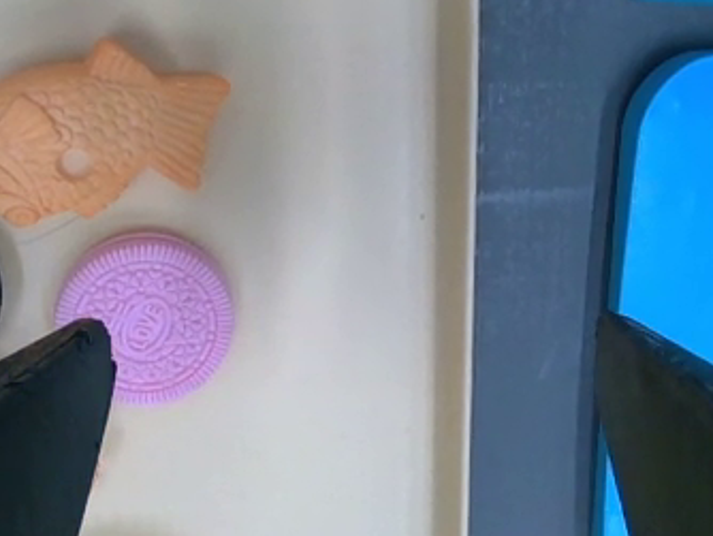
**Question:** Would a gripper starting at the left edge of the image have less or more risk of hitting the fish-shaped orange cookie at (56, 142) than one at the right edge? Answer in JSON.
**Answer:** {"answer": "more"}

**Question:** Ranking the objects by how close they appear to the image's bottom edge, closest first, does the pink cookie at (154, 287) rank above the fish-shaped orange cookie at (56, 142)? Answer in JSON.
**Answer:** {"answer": "yes"}

